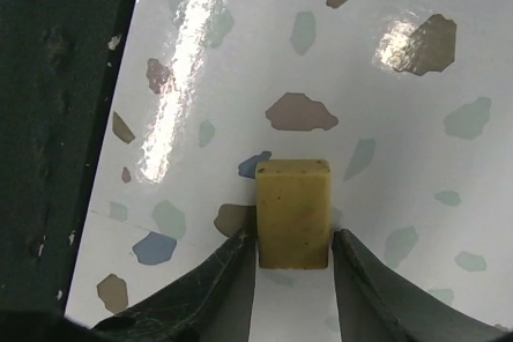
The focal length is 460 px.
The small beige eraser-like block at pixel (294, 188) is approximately 2.2 cm in width.
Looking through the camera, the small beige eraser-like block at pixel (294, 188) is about 13.4 cm away.
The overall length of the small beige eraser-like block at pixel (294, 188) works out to 3.4 cm.
